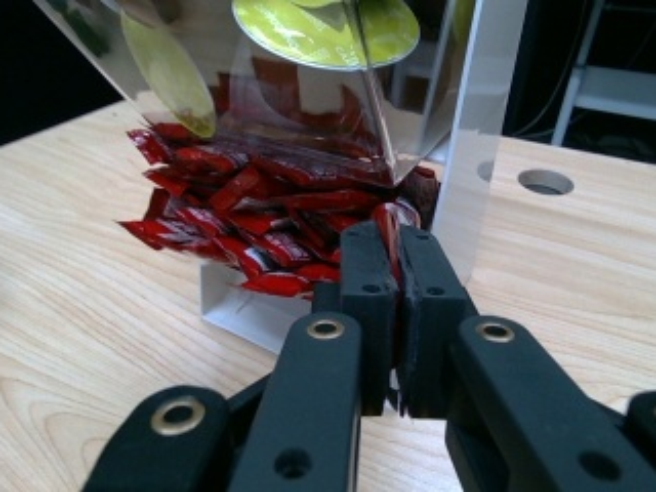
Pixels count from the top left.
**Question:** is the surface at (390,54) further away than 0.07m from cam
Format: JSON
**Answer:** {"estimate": true}

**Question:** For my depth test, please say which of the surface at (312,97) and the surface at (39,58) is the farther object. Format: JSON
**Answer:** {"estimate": "surface at (39,58)"}

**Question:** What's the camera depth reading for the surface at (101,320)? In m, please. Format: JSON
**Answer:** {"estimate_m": 0.291}

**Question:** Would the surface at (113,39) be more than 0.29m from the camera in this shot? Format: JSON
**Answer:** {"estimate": false}

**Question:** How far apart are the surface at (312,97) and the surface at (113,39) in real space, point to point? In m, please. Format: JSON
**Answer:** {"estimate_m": 0.077}

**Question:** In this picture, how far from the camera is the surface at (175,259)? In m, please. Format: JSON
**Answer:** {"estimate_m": 0.339}

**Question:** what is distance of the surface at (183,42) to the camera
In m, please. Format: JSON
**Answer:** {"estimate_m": 0.140}

